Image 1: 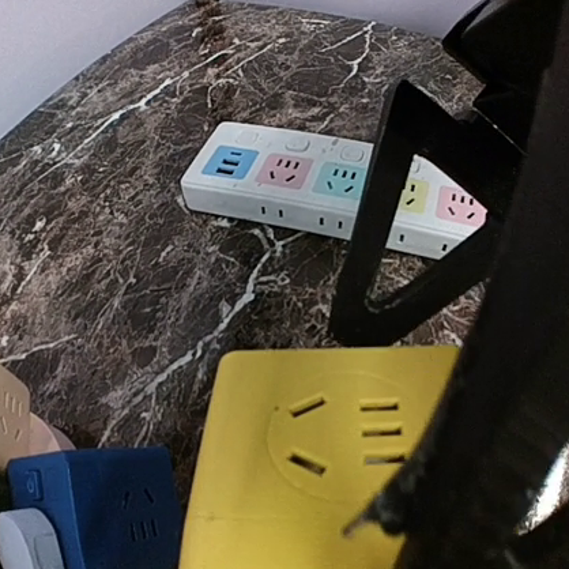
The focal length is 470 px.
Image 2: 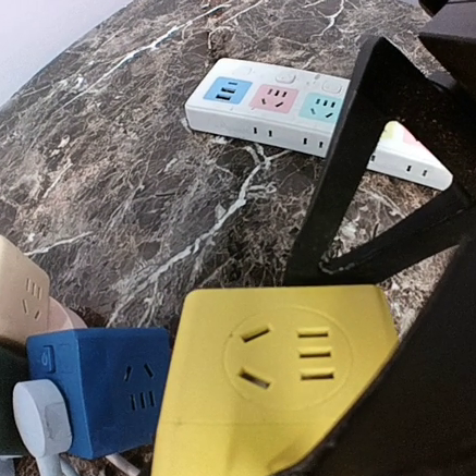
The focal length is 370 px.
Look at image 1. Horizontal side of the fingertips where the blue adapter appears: left
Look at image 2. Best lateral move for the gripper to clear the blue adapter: right.
